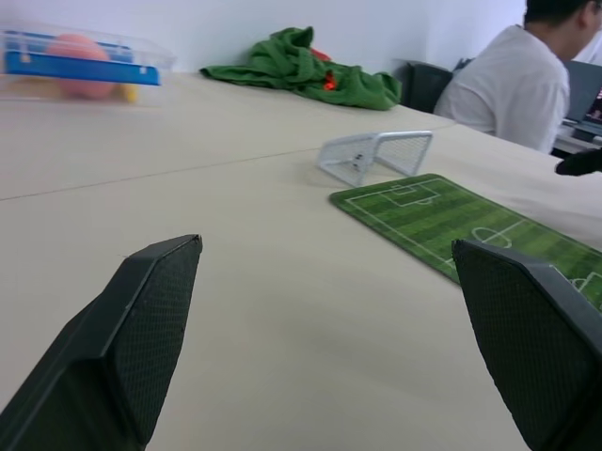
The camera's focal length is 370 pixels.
Input: Check whether the distance from the camera to the spot at (168, 293) is below 200 millimeters.
A. Yes B. No
Output: A.
Input: Depth estimate for the spot at (500, 93), please.
A. 623 millimeters B. 1849 millimeters C. 1074 millimeters
Output: C.
Input: i need the depth for the spot at (139, 359)
A. 114 millimeters B. 65 millimeters C. 349 millimeters D. 200 millimeters
Output: B.
Input: Length of the straight line joining the spot at (81, 198) and the spot at (500, 93)?
A. 1161 millimeters B. 4574 millimeters C. 2304 millimeters
Output: A.
Input: Which one is more in the foreground, the spot at (476, 85) or the spot at (553, 217)?
A. the spot at (553, 217) B. the spot at (476, 85)
Output: A.
Input: Estimate the camera's range to the spot at (81, 198).
A. 259 millimeters B. 144 millimeters C. 466 millimeters
Output: A.
Input: How far does the spot at (306, 103) lie from the point of view of this shot?
A. 1319 millimeters B. 715 millimeters
Output: B.
